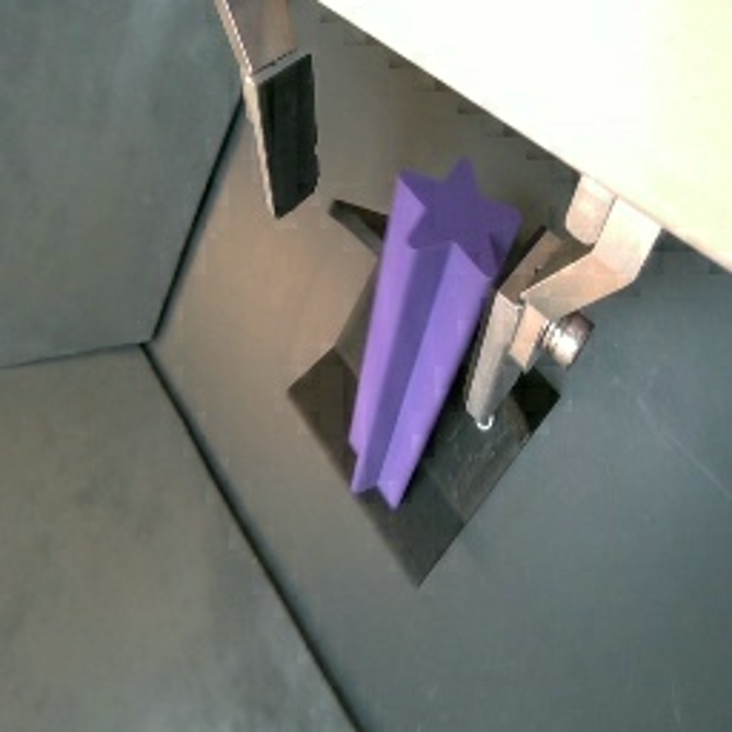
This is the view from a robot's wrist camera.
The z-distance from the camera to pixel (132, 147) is 340 mm.
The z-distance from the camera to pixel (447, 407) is 263 mm.
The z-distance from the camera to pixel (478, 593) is 269 mm.
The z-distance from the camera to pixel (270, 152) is 150 mm.
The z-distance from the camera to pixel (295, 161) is 157 mm.
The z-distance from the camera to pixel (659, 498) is 216 mm.
